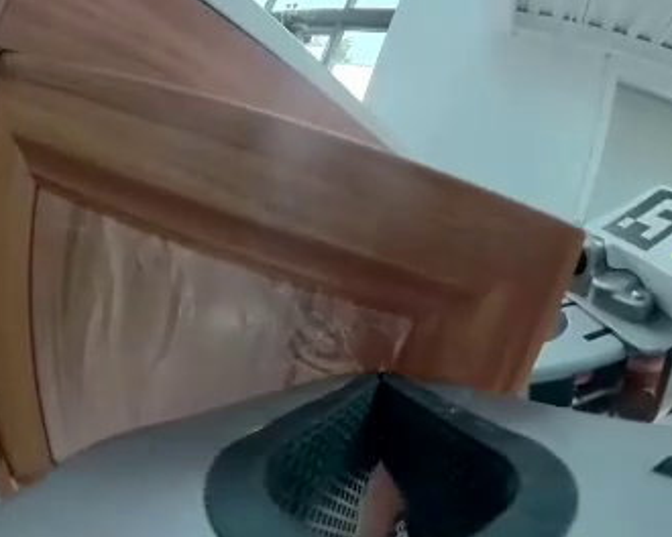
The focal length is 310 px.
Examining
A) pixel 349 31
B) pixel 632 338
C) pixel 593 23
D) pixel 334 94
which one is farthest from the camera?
pixel 349 31

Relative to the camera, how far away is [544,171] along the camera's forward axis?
2.325 meters

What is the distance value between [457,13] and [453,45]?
43.3 cm

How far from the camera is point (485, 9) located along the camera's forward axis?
2312mm

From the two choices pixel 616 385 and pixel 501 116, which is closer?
pixel 616 385

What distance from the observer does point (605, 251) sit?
147 millimetres

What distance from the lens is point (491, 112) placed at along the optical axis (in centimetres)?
247.6

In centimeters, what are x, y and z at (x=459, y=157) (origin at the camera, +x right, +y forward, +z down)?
(117.6, 268.3, -105.6)

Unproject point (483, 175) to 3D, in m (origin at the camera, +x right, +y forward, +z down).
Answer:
(1.379, 2.598, -0.853)

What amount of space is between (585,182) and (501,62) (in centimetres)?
144.1

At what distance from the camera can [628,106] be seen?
6.301 ft

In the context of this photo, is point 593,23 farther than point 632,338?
Yes

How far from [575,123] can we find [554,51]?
30.51 inches

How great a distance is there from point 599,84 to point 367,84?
242.4 cm

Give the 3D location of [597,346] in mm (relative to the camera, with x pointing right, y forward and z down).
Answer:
(132, 126, 45)

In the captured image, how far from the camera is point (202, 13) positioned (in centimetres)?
15.8

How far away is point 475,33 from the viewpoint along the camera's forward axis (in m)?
2.415

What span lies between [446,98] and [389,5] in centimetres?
182.7

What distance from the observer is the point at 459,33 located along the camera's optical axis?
2.498 meters

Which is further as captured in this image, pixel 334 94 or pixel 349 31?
pixel 349 31

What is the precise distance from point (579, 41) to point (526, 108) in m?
0.869

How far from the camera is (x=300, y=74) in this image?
0.255 metres

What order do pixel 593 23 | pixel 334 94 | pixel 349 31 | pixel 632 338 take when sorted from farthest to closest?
1. pixel 349 31
2. pixel 593 23
3. pixel 334 94
4. pixel 632 338
